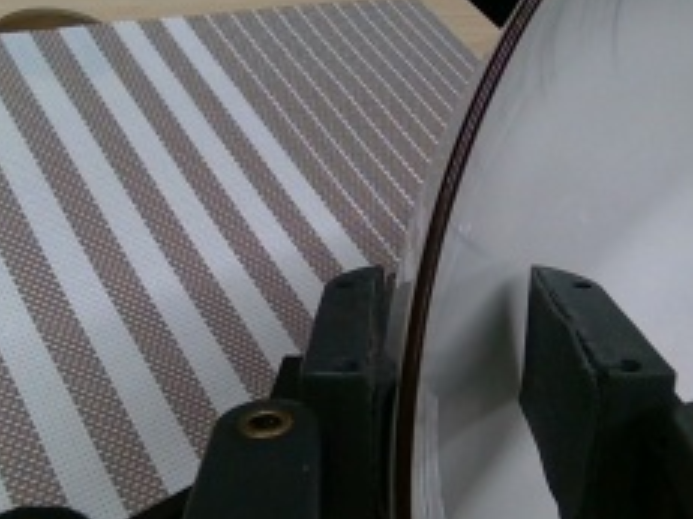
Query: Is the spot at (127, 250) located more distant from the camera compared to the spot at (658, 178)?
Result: yes
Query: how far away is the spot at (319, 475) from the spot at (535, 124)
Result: 6.6 cm
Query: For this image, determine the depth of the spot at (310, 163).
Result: 28.0 cm
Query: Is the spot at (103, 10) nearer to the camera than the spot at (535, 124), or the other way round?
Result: the spot at (535, 124)
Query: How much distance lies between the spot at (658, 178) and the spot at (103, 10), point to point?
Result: 26.5 cm
